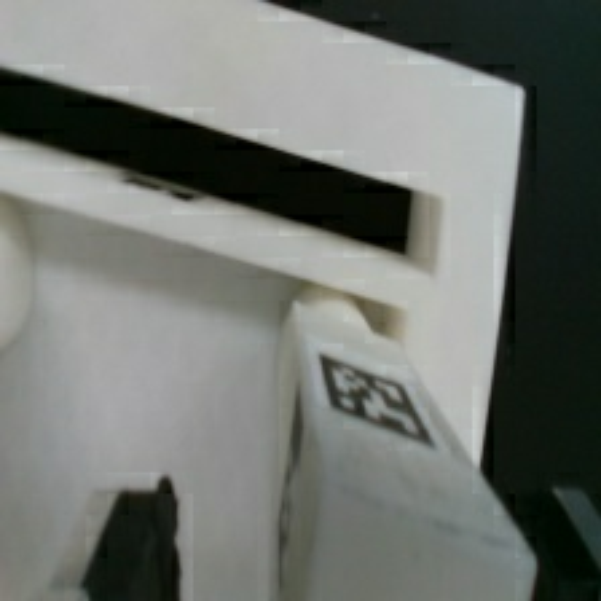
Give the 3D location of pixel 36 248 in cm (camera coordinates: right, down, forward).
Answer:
(-8.7, -0.9, 13.8)

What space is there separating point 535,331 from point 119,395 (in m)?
0.148

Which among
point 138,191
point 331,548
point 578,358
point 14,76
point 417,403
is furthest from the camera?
point 578,358

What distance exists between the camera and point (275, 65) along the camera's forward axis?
0.115m

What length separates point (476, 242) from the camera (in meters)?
0.122

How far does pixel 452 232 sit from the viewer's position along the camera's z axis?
12.1cm

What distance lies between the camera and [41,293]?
5.53 inches

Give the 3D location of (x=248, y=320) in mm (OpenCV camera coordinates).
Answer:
(-19, 5, 144)

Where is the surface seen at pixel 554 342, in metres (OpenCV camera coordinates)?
(0.092, 0.010, 0.157)

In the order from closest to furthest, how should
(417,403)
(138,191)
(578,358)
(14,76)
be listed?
(417,403) < (138,191) < (14,76) < (578,358)

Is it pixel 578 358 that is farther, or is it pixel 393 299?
pixel 578 358

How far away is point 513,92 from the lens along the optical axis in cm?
11.9

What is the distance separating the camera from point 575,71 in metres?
0.147

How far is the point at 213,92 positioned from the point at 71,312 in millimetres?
68

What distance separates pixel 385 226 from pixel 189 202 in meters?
0.067

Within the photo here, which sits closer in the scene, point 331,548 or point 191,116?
point 331,548

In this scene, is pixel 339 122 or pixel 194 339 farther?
pixel 194 339

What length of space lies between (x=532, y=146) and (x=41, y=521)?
18.6 cm

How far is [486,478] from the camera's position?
160 millimetres

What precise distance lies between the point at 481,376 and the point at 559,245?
54 millimetres

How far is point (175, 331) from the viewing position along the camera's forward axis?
0.471 feet

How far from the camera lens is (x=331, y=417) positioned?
6.8cm

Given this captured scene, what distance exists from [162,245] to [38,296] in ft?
0.137
